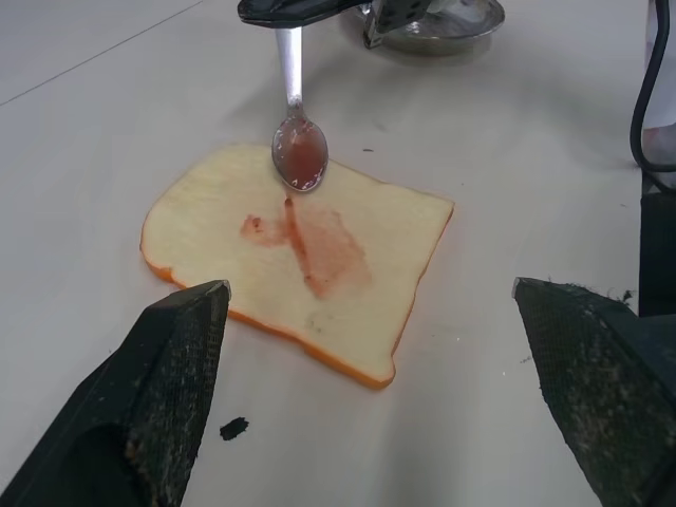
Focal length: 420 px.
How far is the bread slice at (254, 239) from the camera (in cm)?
20.8
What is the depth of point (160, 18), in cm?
36.4
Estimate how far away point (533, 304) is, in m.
0.09
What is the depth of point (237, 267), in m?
0.19
